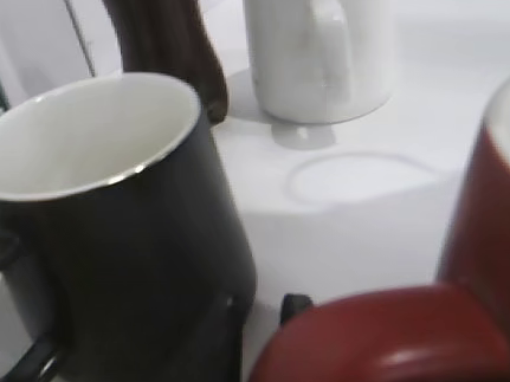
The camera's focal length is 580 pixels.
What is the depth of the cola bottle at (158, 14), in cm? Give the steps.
Actual size ≈ 4.9 cm
Edges: (114, 29), (198, 2)
Size in the image = √((198 − 114)² + (29 − 2)²) = 88 px
Depth = focal length × actual size / size in the image = 580 × 4.9 / 88 = 32.3 cm
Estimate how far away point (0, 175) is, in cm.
19.9
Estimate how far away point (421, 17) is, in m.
0.45
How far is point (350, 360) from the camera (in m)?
0.07
